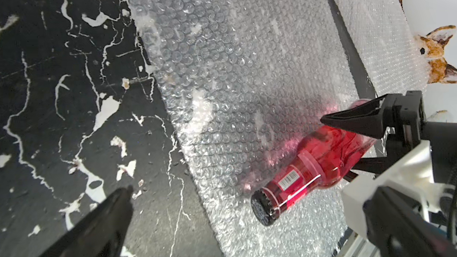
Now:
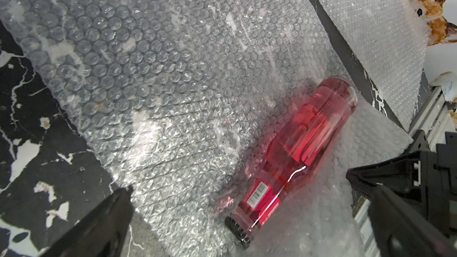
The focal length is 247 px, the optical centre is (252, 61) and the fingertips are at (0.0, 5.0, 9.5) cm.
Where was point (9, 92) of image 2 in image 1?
[101, 49]
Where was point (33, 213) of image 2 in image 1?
[108, 164]
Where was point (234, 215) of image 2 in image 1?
[266, 191]
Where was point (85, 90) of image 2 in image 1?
[158, 61]
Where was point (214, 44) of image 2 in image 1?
[261, 43]
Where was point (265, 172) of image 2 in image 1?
[293, 165]
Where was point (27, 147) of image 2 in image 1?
[109, 102]
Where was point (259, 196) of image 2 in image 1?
[290, 180]
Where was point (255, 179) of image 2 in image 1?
[287, 170]
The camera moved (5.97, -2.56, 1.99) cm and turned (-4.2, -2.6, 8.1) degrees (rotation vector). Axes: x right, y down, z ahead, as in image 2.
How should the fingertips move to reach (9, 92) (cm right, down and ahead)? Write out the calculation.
Same point in image 1: (101, 49)
Lens distortion: small
With the camera's turn undone = (101, 49) rotated by (4.2, 2.6, -8.1) degrees = (114, 52)
Parallax in x = 114 - 9 = 105 px
Pixels from centre = 114 - 252 = -138 px
Depth = (focal length · move right - pixels from centre · move ahead) / parallax = (247 · 5.97 - (-138) · 1.99) / 105 = (1474.59 - (-274.62)) / 105 = 1749.21 / 105 = 16.7 cm
Right of the camera ≈ -16.5 cm
Down from the camera ≈ 1.9 cm
Offset = (right, down, depth) - fingertips = (-16.5, 1.9, 16.7) - (0.0, 5.0, 9.5) = (-16.5, -3.1, 7.2) cm
Would closing now pinch that exact spot? no
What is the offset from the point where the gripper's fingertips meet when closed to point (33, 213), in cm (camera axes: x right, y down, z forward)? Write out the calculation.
Same point in image 1: (108, 164)
Lens distortion: small
With the camera's turn undone = (108, 164) rotated by (4.2, 2.6, -8.1) degrees = (140, 159)
Parallax in x = 140 - 33 = 107 px
Pixels from centre = 140 - 252 = -112 px
Depth = (focal length · move right - pixels from centre · move ahead) / parallax = (247 · 5.97 - (-112) · 1.99) / 107 = (1474.59 - (-222.88)) / 107 = 1697.47 / 107 = 15.9 cm
Right of the camera ≈ -14.2 cm
Down from the camera ≈ 9.3 cm
Offset = (right, down, depth) - fingertips = (-14.2, 9.3, 15.9) - (0.0, 5.0, 9.5) = (-14.2, 4.3, 6.4) cm
Would closing now pinch that exact spot? no
